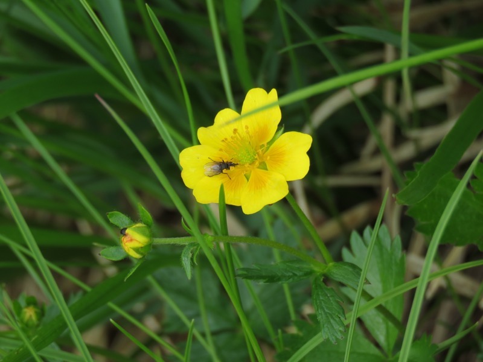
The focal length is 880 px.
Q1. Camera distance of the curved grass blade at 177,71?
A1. About 0.146 metres from the camera.

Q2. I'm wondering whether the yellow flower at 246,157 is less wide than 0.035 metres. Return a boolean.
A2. true

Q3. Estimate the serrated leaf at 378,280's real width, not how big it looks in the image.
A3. That'd be about 0.011 metres.

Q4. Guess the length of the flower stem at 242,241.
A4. Approximately 0.026 metres.

